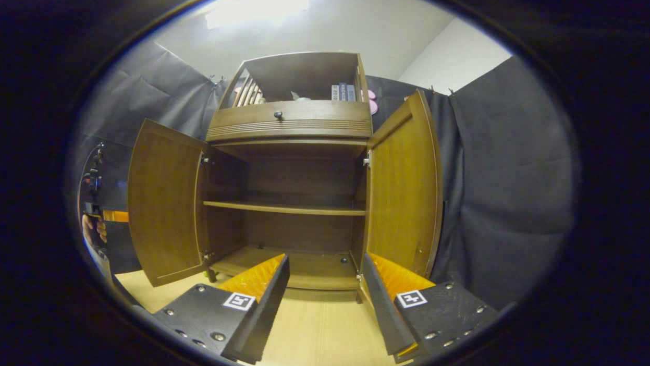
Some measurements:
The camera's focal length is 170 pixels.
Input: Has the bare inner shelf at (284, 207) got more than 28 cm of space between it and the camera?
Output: Yes.
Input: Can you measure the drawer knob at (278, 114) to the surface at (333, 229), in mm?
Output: Around 623 mm.
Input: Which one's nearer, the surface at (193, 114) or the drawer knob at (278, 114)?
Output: The drawer knob at (278, 114).
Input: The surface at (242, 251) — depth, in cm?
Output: Around 65.1 cm.
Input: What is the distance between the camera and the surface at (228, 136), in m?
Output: Around 0.437 m.
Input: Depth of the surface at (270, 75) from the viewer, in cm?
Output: Around 67.7 cm.
